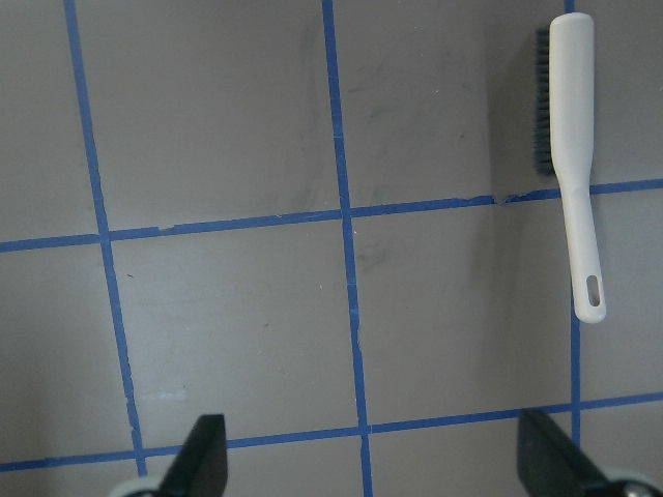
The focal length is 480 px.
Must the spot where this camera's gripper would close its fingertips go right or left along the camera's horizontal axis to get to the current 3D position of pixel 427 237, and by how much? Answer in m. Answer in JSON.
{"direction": "right", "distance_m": 0.082}

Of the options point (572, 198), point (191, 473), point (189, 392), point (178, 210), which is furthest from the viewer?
point (189, 392)

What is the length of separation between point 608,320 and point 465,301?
160 mm

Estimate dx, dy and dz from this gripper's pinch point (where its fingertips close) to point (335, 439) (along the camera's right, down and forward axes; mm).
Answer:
(-14, 154, 368)

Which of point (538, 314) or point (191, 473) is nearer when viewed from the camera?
point (191, 473)

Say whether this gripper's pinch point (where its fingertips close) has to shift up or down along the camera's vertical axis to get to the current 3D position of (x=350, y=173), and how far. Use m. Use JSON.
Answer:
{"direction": "up", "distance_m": 0.132}

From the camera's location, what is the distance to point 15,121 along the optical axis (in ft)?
1.51

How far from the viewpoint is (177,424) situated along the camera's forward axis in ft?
1.70

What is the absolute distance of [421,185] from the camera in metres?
0.49

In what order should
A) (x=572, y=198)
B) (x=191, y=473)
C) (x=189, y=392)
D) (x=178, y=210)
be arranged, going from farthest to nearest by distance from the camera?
1. (x=189, y=392)
2. (x=178, y=210)
3. (x=572, y=198)
4. (x=191, y=473)

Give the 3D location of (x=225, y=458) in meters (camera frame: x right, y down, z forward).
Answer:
(-0.034, 0.065, 0.146)

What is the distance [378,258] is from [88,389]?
1.107ft

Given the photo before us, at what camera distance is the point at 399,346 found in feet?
1.68

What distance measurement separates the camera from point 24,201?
47.2 centimetres

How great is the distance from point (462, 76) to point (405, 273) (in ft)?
0.68

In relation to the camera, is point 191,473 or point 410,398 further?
point 410,398

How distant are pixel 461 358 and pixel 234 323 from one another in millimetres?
246

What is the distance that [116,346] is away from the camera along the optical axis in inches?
19.70

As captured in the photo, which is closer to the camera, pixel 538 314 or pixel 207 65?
pixel 207 65

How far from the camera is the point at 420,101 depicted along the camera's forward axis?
474mm

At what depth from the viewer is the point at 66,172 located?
470mm

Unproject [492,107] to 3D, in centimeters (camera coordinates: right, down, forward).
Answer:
(15.5, -13.8, 47.8)

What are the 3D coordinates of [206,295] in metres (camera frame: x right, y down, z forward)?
(-0.136, 0.052, 0.496)

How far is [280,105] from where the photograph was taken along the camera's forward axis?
469 millimetres

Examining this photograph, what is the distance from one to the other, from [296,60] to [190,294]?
25.8 cm

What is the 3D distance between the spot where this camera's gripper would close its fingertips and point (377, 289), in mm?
345

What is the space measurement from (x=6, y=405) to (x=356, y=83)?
1.632 feet
